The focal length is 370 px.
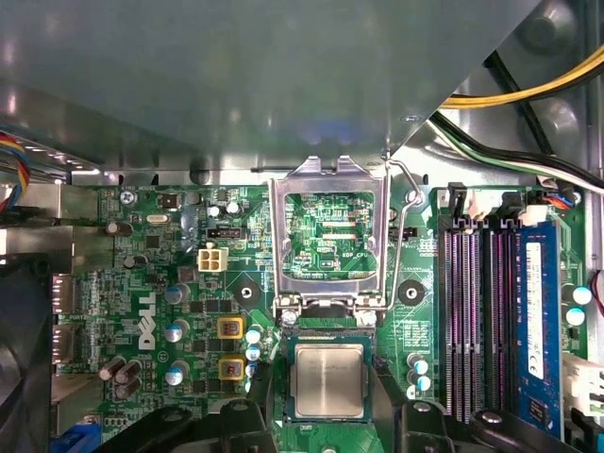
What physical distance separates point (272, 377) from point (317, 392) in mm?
37

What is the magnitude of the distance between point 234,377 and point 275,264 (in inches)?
2.13

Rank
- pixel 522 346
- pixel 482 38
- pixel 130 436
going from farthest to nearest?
pixel 522 346
pixel 130 436
pixel 482 38

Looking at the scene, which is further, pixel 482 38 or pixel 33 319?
pixel 33 319

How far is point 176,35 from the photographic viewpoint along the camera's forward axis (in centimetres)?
6.4

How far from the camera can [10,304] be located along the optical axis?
0.362 ft

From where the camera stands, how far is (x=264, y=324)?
17.2 cm

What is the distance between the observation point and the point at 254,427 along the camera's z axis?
0.313 feet

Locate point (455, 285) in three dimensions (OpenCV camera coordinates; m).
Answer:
(0.069, 0.024, 0.167)

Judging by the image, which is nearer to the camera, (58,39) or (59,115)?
(58,39)

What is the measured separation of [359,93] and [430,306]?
11.6 cm

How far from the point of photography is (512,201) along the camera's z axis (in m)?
0.153

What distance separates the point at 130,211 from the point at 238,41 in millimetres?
131

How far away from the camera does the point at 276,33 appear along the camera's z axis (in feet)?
0.209

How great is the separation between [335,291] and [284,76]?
0.105 metres

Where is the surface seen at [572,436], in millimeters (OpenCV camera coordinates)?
(108, 82, 147)

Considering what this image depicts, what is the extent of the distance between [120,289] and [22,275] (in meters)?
0.064

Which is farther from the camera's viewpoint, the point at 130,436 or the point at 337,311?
the point at 337,311

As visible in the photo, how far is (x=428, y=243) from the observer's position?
173 mm

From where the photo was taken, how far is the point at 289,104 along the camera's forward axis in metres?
0.097

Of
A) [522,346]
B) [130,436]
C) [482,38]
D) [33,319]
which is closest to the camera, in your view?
[482,38]

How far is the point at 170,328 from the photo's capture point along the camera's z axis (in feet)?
0.546

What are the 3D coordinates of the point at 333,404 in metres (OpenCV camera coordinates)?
(0.014, 0.077, 0.164)
